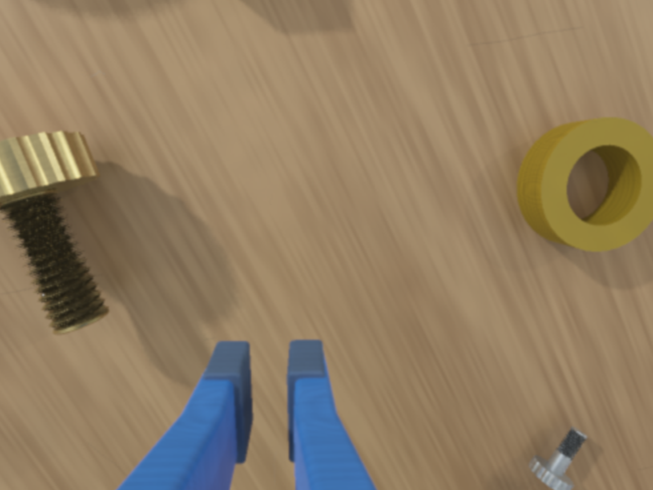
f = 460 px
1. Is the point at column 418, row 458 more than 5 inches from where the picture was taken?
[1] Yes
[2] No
1
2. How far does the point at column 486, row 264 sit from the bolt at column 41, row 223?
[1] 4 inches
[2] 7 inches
2
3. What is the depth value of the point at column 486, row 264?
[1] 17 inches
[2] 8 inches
2
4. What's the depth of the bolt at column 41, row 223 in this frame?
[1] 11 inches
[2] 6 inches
2
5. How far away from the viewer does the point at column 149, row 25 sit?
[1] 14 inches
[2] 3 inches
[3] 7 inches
3
